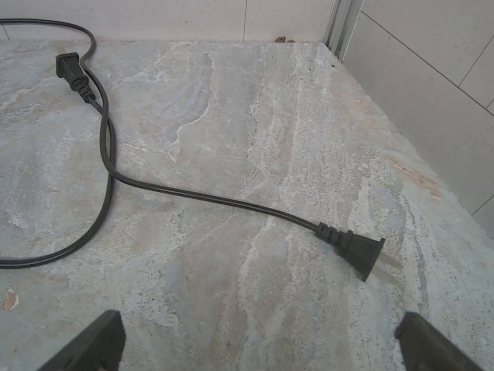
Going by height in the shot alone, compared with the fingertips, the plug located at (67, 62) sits higher.
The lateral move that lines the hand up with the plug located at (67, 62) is 186 mm left.
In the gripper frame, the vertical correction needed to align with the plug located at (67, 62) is 47 mm up.
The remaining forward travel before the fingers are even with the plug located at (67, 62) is 220 mm.
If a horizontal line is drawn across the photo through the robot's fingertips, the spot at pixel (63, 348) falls below it.
